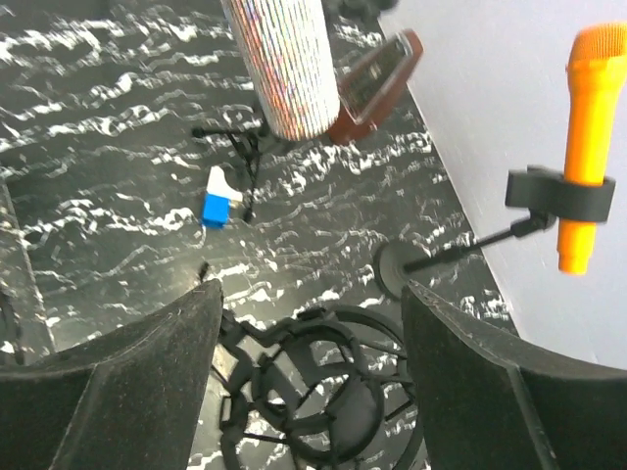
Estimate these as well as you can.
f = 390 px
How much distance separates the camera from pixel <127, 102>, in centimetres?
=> 55.2
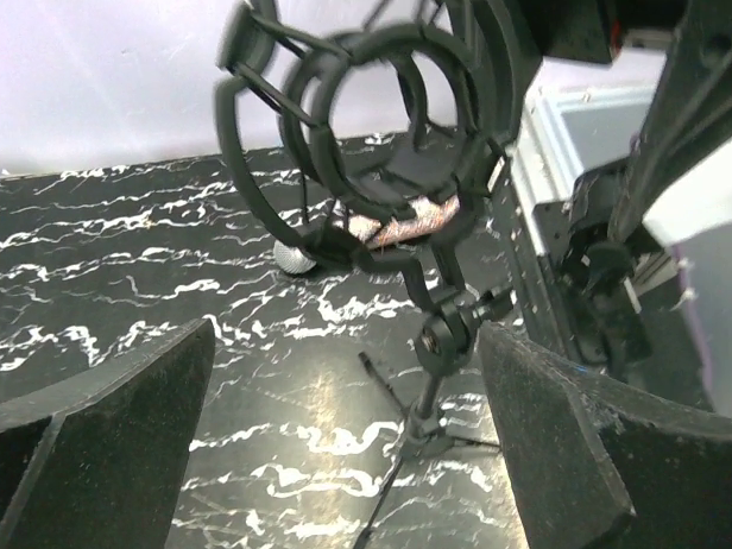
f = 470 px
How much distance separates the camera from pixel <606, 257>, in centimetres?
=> 42.1
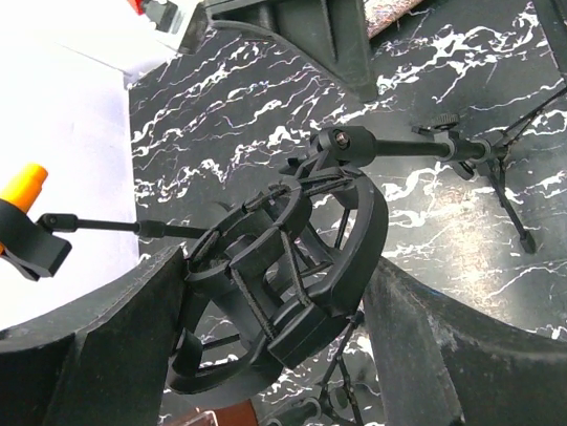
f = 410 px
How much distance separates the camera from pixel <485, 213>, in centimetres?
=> 44.6
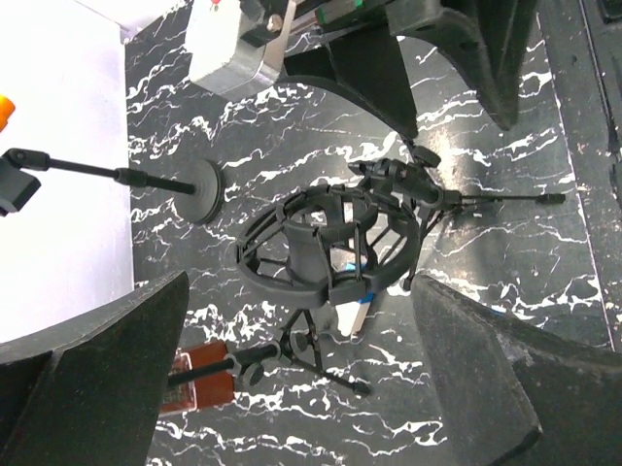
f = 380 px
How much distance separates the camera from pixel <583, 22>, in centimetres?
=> 36.8
